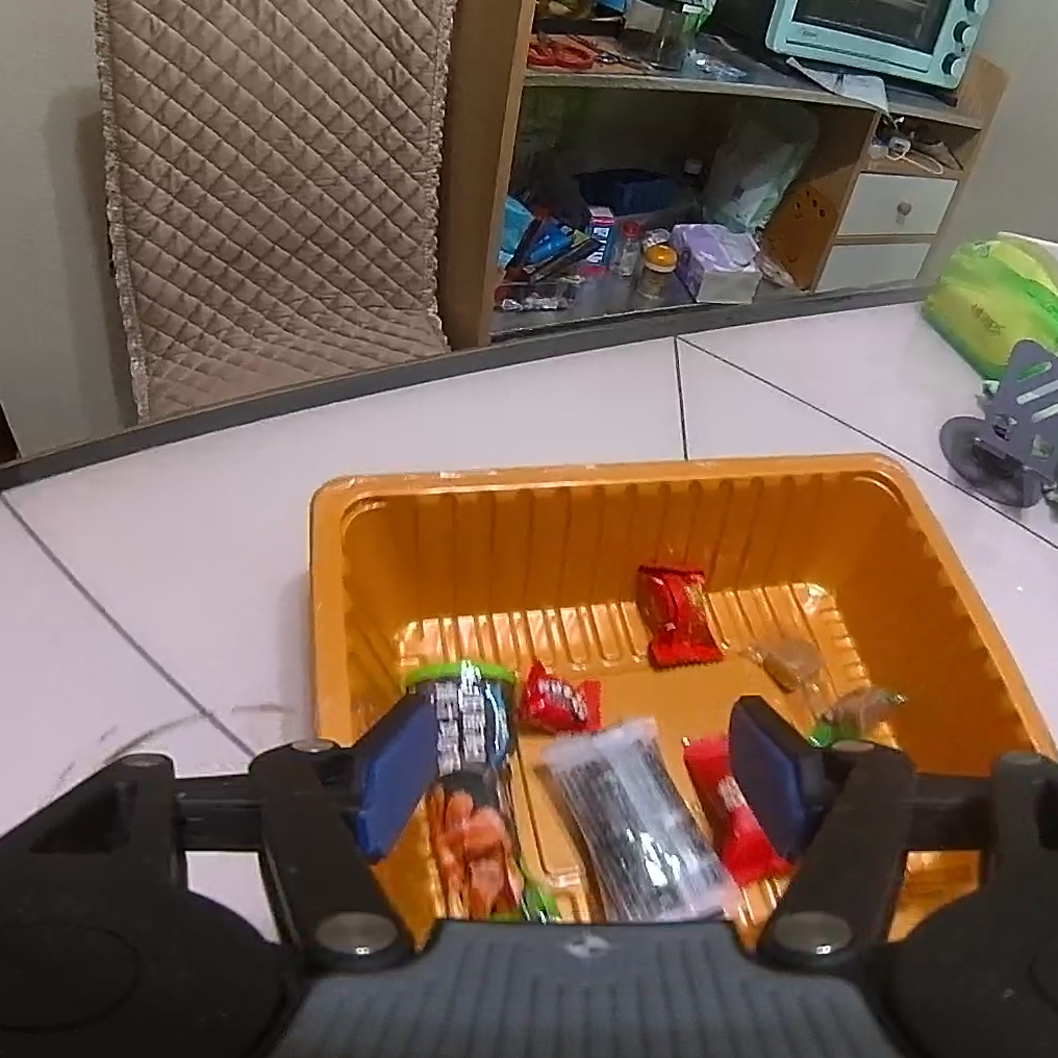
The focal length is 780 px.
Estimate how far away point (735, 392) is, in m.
0.494
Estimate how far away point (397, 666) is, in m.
0.315
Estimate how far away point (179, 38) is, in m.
0.652
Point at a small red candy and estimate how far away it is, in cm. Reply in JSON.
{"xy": [561, 699], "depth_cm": 30.1}
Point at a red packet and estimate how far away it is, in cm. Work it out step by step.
Location: (676, 615)
Edges: (667, 564), (687, 665)
Size in pixels = √((687 - 667)² + (665 - 564)²) = 103 px
True size ≈ 4.7 cm
Distance = focal length × true size / size in pixels = 780 × 4.7 / 103 = 35.6 cm
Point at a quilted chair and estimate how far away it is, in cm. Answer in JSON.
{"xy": [273, 166], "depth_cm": 81.8}
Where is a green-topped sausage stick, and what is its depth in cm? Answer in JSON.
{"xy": [468, 780], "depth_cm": 26.8}
